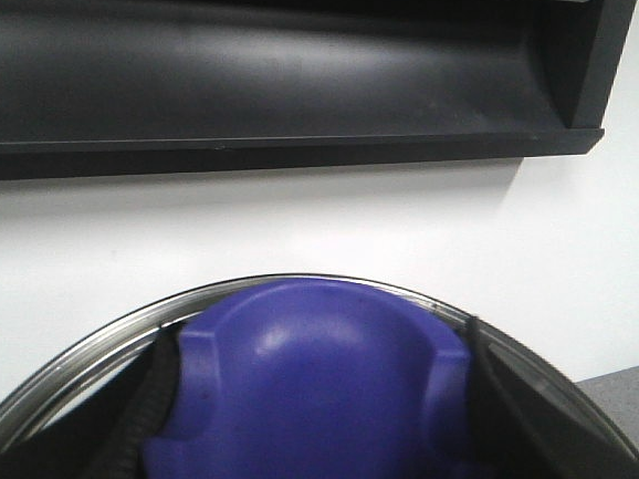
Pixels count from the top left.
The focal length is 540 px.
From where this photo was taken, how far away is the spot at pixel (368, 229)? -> 48.4cm from the camera.
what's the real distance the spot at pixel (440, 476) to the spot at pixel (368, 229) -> 39.6cm or so.
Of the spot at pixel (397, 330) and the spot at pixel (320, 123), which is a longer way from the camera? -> The spot at pixel (320, 123).
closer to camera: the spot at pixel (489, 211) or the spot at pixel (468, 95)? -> The spot at pixel (468, 95) is nearer.
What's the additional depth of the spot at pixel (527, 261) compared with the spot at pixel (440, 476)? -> 47.9cm.
